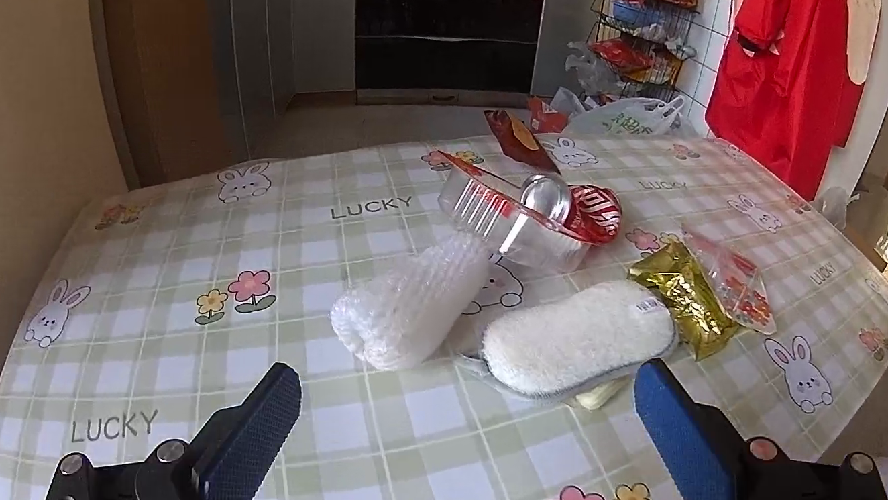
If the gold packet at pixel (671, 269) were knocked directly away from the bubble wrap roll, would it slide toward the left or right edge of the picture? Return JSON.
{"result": "right"}
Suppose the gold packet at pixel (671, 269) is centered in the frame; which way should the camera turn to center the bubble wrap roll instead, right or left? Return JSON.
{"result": "left"}
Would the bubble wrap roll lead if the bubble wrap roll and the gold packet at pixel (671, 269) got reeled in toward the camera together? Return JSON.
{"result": "yes"}
